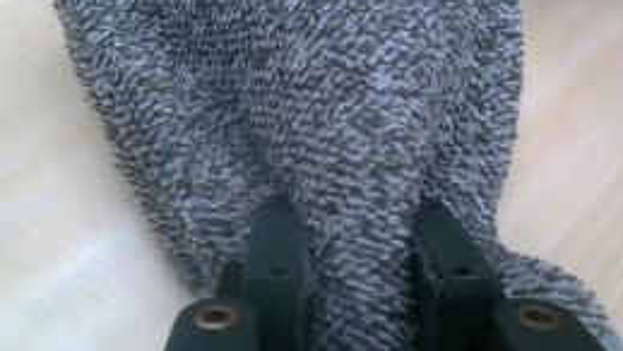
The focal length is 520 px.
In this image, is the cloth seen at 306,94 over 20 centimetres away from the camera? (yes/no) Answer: No
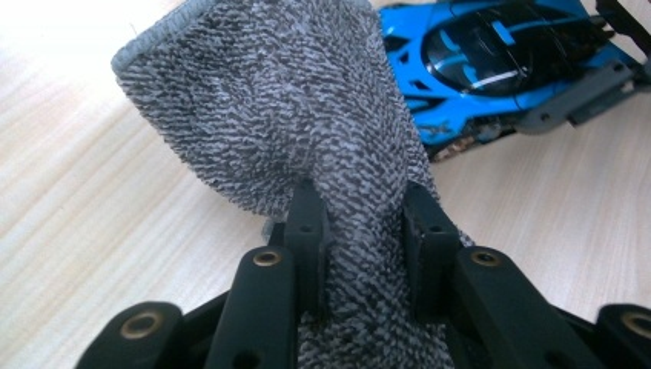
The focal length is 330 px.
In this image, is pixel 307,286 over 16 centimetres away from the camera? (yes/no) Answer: No
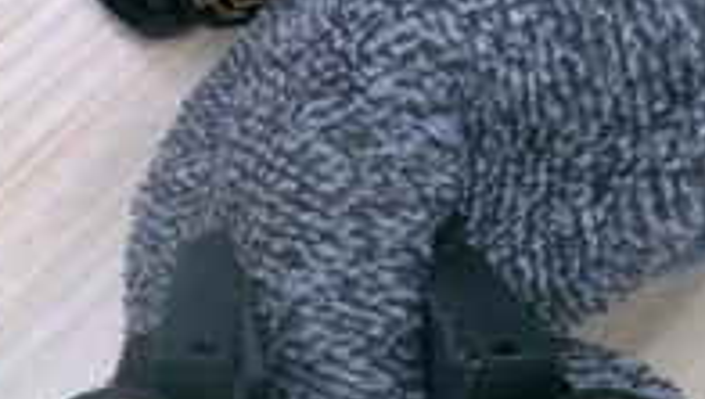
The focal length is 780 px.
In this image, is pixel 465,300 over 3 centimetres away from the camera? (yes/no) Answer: Yes
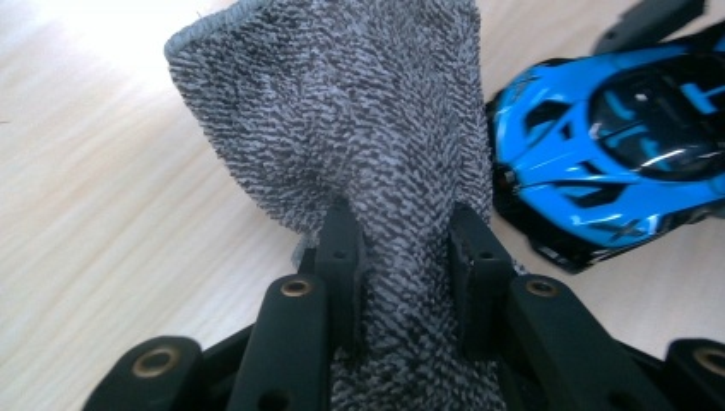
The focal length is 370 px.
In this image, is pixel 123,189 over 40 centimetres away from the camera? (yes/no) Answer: No
